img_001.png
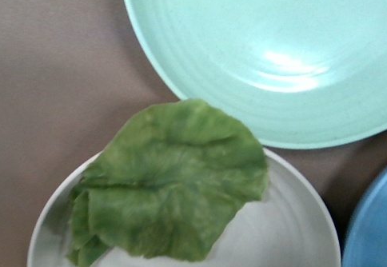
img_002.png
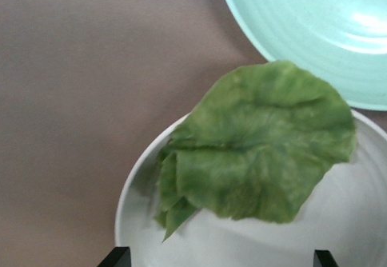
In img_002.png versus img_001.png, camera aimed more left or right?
left
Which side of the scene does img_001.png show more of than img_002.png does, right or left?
right
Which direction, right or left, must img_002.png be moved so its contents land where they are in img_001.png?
left
